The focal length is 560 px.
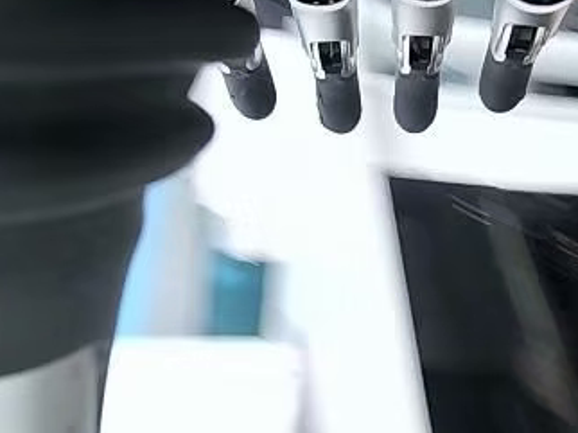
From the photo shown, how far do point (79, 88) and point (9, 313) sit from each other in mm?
34

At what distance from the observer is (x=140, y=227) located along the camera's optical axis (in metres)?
0.07

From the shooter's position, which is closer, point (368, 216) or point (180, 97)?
point (180, 97)

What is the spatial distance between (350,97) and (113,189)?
13.6 centimetres

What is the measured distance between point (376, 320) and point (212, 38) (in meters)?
0.28

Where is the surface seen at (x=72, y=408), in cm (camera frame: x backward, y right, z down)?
(-9.0, -3.2, 2.8)

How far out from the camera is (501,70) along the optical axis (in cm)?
15.2

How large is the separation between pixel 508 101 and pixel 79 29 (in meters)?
0.14

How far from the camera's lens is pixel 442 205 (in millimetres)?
410

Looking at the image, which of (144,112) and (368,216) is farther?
(368,216)

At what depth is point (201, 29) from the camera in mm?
64

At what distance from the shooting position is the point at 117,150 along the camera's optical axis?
0.206 feet

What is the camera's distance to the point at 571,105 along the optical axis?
50.2cm

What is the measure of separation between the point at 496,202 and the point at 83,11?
412 millimetres

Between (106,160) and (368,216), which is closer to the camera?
(106,160)

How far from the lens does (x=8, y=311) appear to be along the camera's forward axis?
3.00 inches

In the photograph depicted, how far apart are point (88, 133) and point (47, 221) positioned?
1.0 centimetres

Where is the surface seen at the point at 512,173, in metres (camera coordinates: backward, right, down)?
(-0.444, 0.183, -0.035)

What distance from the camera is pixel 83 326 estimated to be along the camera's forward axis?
0.08 metres

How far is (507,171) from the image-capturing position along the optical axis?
17.52 inches

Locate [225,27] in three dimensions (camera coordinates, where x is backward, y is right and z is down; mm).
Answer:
(-67, -7, -22)
